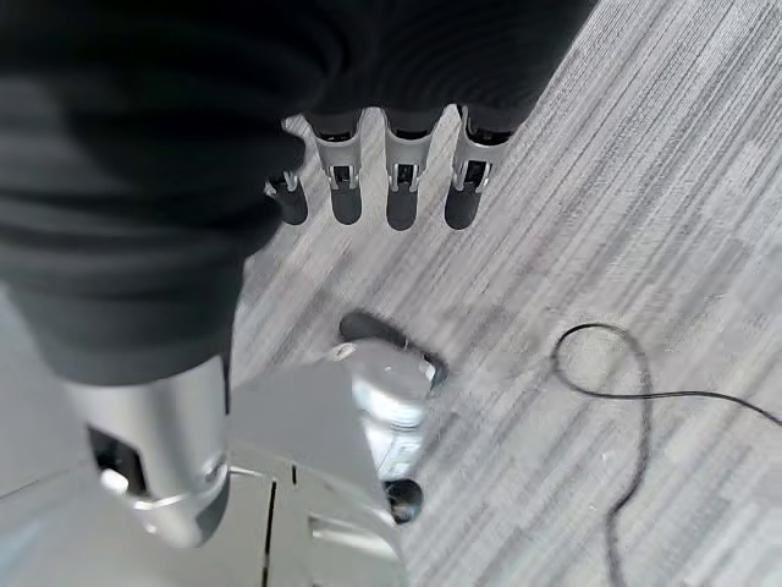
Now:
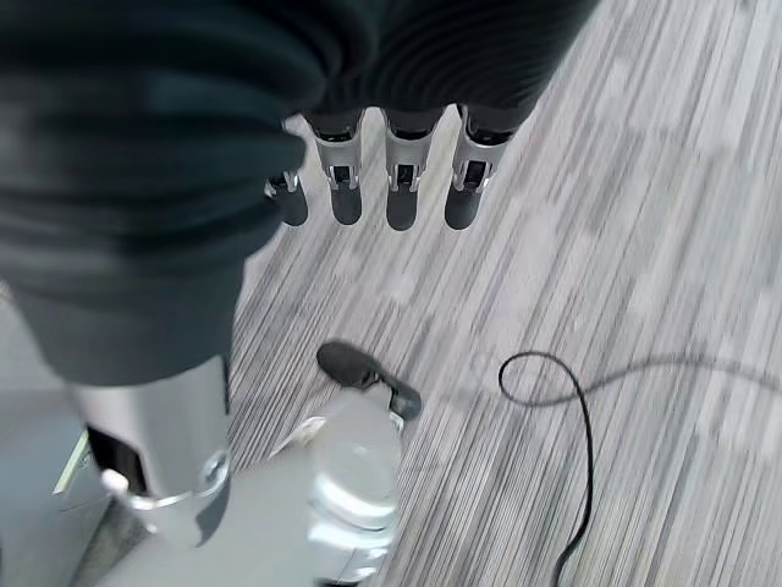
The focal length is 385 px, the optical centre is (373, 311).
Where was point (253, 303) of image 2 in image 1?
[279, 354]
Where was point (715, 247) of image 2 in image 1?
out of view
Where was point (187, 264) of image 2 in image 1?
on the gripper
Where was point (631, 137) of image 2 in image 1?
[746, 242]
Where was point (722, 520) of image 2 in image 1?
out of view
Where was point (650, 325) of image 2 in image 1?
[692, 464]
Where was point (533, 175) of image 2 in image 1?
[615, 268]
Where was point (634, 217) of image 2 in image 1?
[717, 341]
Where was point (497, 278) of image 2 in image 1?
[542, 380]
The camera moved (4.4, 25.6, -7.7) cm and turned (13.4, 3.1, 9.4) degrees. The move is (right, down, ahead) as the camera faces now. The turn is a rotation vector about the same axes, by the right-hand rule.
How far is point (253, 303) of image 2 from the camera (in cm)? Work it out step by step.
In image 1: (279, 354)
Lens distortion: small
Without the rotation = (279, 354) rotated by (-13.4, -3.1, -9.4) degrees = (267, 469)
Disparity in y = 469 - 303 = 166 px
Pixels from centre = 469 - 311 = 158 px
Depth = (focal length · move down - pixels from centre · move ahead) / disparity = (385 · 25.6 - 158 · (-7.7)) / 166 = (9856 - (-1216.6)) / 166 = 11072.6 / 166 = 66.7 cm
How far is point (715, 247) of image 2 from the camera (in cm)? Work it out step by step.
In image 1: out of view, so can't triangulate
Estimated depth ≈ 63.5 cm
